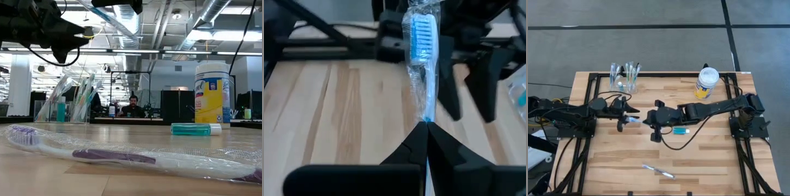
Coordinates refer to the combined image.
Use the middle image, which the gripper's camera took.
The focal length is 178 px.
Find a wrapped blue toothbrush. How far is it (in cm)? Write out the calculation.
Location: (422, 49)
Endpoints: (405, 59), (437, 60)
Apparent size = sqrt((437 - 405)**2 + (60 - 59)**2) = 32 px
True size ~ 2.2 cm
Depth = focal length * true size / apparent size = 178 * 2.2 / 32 = 12.2 cm
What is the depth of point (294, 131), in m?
0.357
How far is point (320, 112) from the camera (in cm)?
38.7
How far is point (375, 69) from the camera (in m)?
0.471
